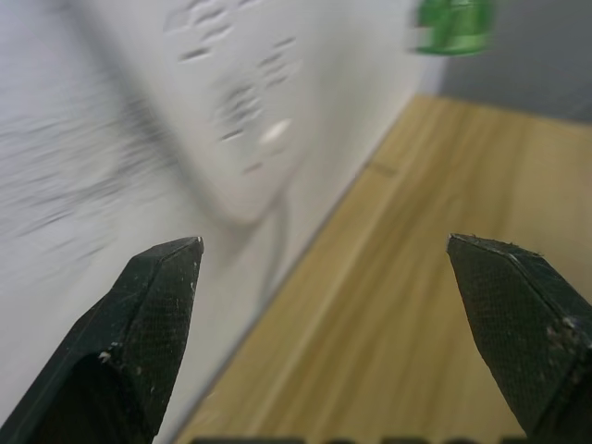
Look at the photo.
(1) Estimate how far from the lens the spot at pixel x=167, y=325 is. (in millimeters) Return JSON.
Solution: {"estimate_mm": 76}
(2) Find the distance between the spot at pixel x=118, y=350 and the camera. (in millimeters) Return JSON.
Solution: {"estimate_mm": 59}
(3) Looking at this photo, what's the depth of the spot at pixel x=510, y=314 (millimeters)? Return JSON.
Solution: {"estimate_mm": 75}
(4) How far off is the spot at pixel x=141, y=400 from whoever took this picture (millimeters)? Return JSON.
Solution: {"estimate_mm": 65}
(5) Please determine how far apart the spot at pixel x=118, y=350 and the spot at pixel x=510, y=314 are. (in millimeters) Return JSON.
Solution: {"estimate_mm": 75}
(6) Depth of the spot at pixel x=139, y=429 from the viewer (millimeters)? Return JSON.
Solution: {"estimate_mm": 66}
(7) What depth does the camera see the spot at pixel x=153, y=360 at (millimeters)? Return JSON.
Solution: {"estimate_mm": 69}
